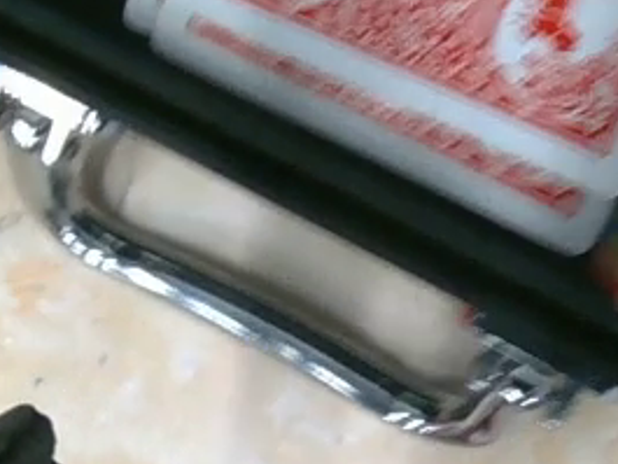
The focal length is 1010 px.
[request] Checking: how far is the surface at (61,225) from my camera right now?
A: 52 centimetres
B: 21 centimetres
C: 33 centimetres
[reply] B
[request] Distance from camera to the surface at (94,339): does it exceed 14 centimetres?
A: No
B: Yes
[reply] B
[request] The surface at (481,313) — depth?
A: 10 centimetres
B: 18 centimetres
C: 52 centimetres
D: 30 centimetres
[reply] B
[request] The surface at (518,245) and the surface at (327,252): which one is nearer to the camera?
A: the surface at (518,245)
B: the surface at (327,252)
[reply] A
